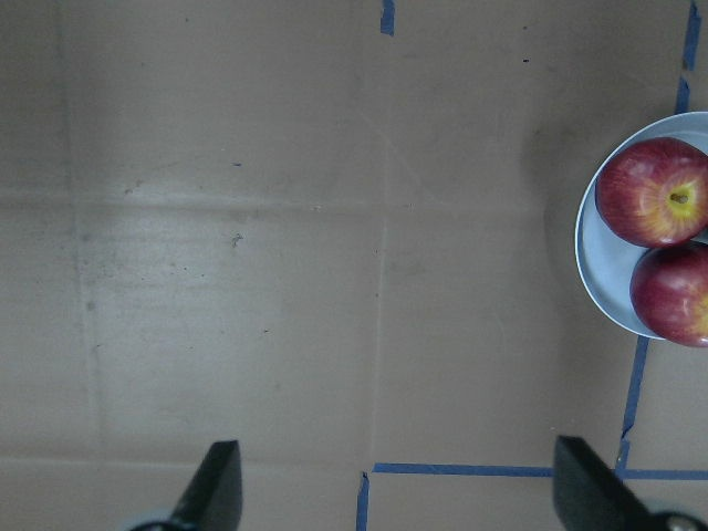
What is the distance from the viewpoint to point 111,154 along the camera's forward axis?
0.408 metres

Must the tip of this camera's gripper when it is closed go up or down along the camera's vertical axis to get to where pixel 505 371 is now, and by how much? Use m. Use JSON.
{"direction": "down", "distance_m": 0.034}

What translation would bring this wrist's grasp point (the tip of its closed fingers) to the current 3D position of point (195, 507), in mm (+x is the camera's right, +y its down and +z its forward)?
(-47, -5, -49)

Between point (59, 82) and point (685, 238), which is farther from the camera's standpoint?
point (59, 82)

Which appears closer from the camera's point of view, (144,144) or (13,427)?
(144,144)

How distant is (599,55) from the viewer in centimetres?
39.5

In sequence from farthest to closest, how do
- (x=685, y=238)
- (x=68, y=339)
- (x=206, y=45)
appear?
(x=68, y=339), (x=206, y=45), (x=685, y=238)

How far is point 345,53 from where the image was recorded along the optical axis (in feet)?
1.290

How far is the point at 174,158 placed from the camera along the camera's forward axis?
1.341 feet

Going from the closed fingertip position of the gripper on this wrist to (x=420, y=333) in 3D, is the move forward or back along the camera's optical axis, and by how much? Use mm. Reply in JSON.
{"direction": "forward", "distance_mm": 284}

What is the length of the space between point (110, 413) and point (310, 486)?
19.2cm

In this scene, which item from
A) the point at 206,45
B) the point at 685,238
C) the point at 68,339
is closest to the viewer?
the point at 685,238

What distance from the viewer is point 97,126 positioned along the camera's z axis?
1.321 ft

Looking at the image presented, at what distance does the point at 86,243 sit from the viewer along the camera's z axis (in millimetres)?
423

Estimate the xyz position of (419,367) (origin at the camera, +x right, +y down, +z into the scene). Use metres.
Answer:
(0.056, 0.088, 0.451)

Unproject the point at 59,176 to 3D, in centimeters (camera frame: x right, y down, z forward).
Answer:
(-23.7, -7.3, 41.0)

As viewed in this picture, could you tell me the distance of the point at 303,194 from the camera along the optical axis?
0.416m

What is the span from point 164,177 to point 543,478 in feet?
1.411

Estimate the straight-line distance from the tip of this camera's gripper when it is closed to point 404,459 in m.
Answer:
0.335

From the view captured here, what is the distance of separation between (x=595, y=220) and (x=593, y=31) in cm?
14.5

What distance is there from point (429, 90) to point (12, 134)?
0.330 metres

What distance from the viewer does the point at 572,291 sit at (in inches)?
17.22

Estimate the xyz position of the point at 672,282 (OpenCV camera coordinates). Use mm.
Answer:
(234, 11, 378)

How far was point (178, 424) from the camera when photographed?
18.11 inches

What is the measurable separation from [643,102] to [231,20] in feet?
1.068

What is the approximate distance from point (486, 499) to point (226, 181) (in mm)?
372

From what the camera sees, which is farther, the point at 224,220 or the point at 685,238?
the point at 224,220
